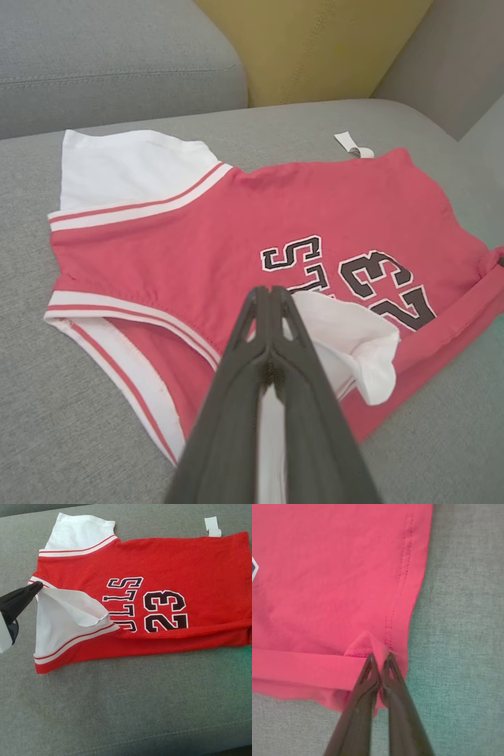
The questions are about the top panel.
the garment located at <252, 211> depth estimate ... 309 mm.
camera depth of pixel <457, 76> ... 682 mm.
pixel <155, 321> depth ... 213 mm.
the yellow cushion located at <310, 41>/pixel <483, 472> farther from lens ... The yellow cushion located at <310, 41>.
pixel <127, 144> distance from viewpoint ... 320 mm.
